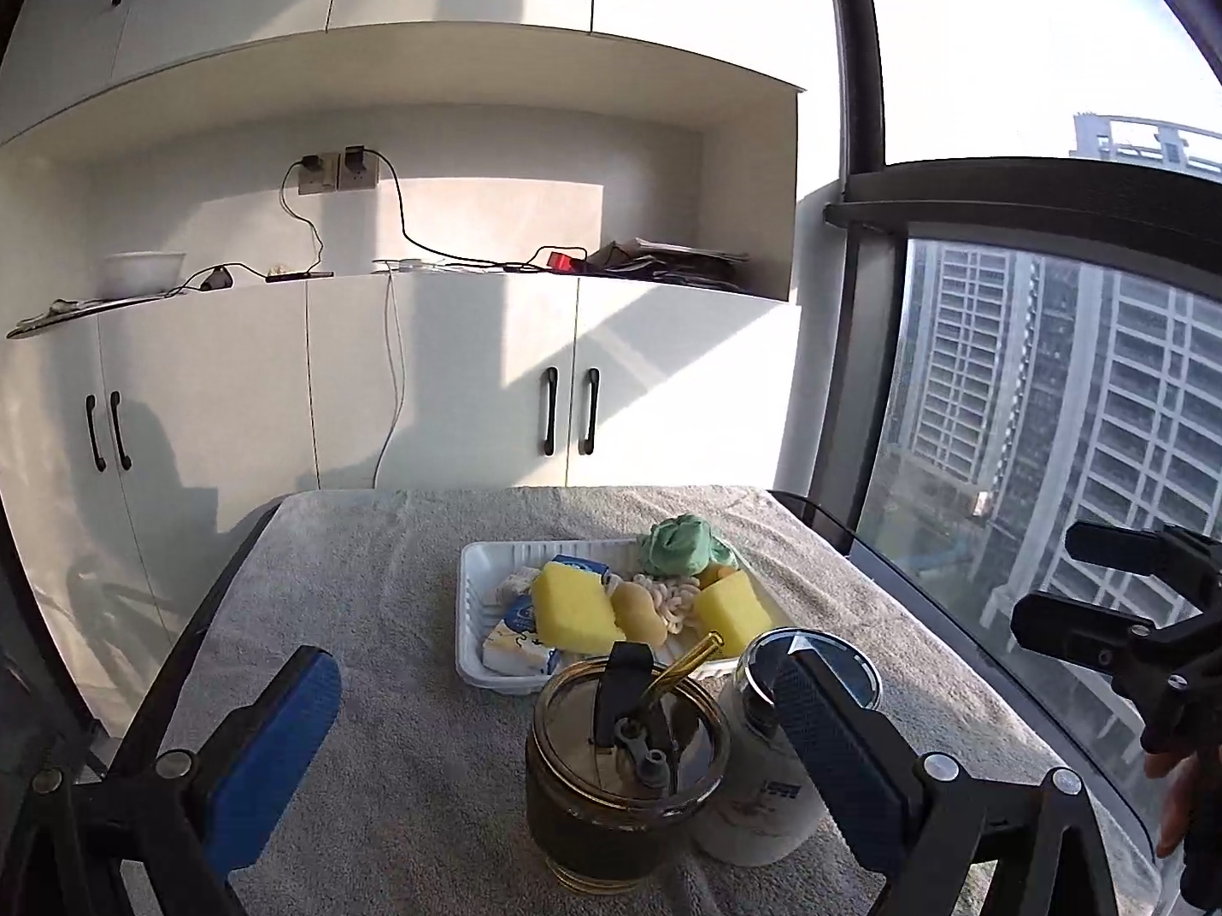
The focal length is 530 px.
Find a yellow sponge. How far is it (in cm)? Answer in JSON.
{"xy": [574, 618], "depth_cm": 37.6}
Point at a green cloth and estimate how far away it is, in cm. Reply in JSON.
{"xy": [678, 548], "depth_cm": 45.3}
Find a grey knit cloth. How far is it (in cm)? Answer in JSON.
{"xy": [403, 895], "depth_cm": 20.9}
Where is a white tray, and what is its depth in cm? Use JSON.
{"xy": [484, 563], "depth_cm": 49.1}
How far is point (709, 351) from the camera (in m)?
0.775
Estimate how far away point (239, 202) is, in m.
0.862
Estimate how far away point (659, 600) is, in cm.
42.8
